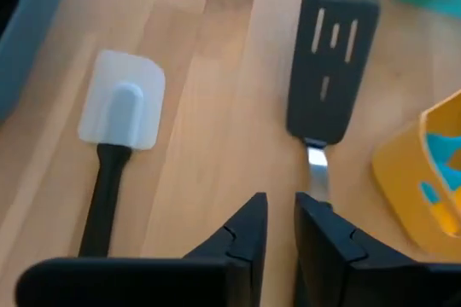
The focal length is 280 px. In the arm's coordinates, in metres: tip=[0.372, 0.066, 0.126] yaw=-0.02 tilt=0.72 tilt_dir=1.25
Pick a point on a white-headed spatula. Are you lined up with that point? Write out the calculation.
White-headed spatula: at (124, 106)
Spot straight below the gripper: (226, 228)
Offset right in the image ≈ -0.092 m
Offset up in the image ≈ 0.099 m
Image right, in the arm's axes = (cos(yaw), sin(yaw)) = (cos(-0.02), sin(-0.02)) = (1.000, -0.020)
Image up, in the arm's axes = (-sin(yaw), cos(yaw)) = (0.020, 1.000)
Move = offset right · image right + offset up · image up = -0.092 · (1.000, -0.020) + 0.099 · (0.020, 1.000) = (-0.090, 0.101) m
Goal = tip + move = (0.372, 0.066) + (-0.090, 0.101) = (0.282, 0.167) m
Distance to move = √((-0.090)² + 0.101²) = 0.135 m
Lined up (within 0.02 m)? 0.135 ≥ 0.02, so no
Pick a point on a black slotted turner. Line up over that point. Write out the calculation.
Black slotted turner: at (332, 68)
Spot straight below the gripper: (226, 228)
Offset right in the image ≈ 0.095 m
Offset up in the image ≈ 0.152 m
Image right, in the arm's axes = (cos(yaw), sin(yaw)) = (cos(-0.02), sin(-0.02)) = (1.000, -0.020)
Image up, in the arm's axes = (-sin(yaw), cos(yaw)) = (0.020, 1.000)
Move = offset right · image right + offset up · image up = 0.095 · (1.000, -0.020) + 0.152 · (0.020, 1.000) = (0.098, 0.150) m
Goal = tip + move = (0.372, 0.066) + (0.098, 0.150) = (0.470, 0.216) m
Distance to move = √(0.098² + 0.150²) = 0.179 m
Lined up to begin with (within 0.02 m)? 0.179 ≥ 0.02, so no
